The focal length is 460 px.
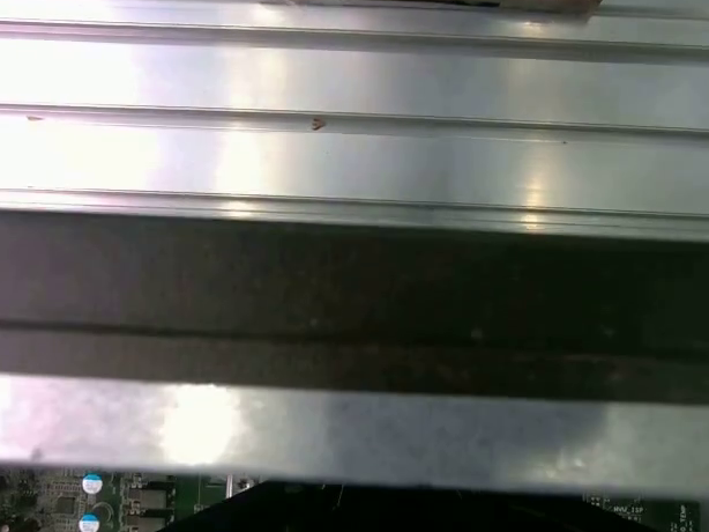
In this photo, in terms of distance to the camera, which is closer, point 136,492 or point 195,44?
point 136,492

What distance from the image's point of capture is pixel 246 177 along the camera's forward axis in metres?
0.216

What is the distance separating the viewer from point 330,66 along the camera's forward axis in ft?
0.709

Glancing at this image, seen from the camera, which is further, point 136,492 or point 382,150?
point 382,150

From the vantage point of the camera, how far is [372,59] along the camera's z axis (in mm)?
216

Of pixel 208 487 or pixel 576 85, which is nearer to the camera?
pixel 208 487

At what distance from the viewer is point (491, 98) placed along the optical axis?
0.214m

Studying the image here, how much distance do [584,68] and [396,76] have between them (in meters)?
0.089

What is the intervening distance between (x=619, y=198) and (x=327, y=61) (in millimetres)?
151

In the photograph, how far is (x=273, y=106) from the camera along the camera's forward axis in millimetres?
216

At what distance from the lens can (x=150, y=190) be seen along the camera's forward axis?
8.48 inches

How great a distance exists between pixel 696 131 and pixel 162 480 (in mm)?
279

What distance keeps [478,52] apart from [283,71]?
93mm

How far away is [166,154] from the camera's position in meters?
0.217

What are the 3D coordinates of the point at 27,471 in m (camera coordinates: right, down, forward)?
(-0.129, 0.081, 0.178)

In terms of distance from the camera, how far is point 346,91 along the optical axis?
0.216 m

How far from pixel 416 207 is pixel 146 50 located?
14.8 centimetres

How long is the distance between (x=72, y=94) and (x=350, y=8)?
5.43 inches

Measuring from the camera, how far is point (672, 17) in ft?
0.694

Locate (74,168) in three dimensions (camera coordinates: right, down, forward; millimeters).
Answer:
(-132, -46, 216)

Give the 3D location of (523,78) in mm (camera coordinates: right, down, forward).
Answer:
(80, -88, 214)
